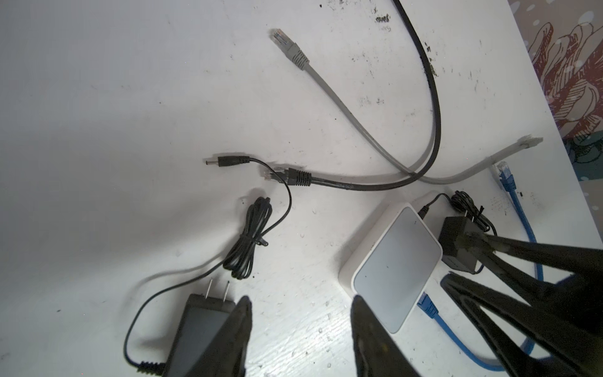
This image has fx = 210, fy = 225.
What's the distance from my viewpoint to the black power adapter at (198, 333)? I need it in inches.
5.6 inches.
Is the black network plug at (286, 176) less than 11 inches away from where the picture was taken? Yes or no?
Yes.
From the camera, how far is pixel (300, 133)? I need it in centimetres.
21.5 centimetres.
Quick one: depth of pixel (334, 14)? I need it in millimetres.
252 millimetres.
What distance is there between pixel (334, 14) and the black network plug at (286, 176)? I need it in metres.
0.201 metres.
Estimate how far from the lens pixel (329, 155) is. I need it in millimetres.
223 millimetres.
